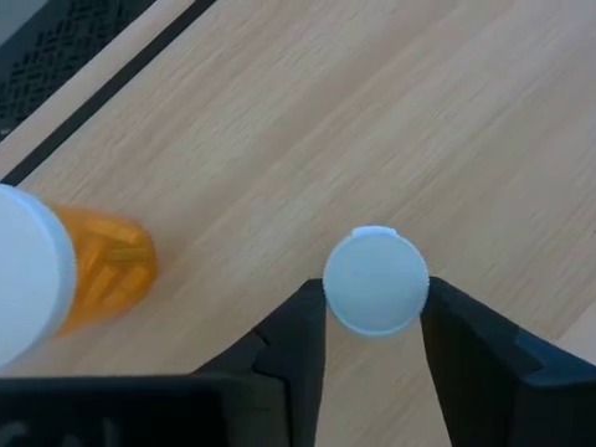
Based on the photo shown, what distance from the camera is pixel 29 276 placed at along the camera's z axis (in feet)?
0.319

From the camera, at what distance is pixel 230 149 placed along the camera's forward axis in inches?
6.43

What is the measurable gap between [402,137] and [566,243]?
81 millimetres

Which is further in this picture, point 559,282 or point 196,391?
point 559,282

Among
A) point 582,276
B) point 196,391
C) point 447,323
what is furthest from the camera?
point 582,276

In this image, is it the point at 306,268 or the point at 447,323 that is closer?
the point at 447,323

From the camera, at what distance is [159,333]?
0.532 ft

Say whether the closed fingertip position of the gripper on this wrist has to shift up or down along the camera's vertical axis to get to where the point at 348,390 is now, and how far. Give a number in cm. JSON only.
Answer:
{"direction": "down", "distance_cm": 4.6}

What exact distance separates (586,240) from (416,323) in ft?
0.258

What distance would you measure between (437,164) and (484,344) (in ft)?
0.351

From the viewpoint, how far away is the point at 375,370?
157 mm

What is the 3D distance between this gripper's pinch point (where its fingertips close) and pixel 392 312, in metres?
0.015

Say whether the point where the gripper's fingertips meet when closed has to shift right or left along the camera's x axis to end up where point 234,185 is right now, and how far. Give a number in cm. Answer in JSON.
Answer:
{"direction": "left", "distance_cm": 4.5}

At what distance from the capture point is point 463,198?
15.8cm

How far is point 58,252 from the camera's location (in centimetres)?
9.8

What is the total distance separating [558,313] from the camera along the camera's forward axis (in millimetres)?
153

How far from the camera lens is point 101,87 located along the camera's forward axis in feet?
0.648

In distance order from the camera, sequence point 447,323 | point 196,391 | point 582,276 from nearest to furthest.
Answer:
point 196,391, point 447,323, point 582,276

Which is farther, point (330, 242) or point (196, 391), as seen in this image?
point (330, 242)

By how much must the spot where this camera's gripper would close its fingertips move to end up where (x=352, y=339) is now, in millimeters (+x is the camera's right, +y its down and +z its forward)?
(2, 26, 50)

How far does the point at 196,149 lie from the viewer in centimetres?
16.4

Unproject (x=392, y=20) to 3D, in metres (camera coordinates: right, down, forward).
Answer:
(0.039, -0.084, 0.163)

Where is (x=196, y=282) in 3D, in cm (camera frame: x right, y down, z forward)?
(-3.9, 2.3, 16.2)

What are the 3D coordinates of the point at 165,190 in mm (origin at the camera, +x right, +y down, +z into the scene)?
(-52, -13, 164)

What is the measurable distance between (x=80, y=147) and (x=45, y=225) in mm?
80

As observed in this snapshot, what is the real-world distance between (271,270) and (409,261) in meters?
0.077

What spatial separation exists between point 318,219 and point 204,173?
4.9 cm
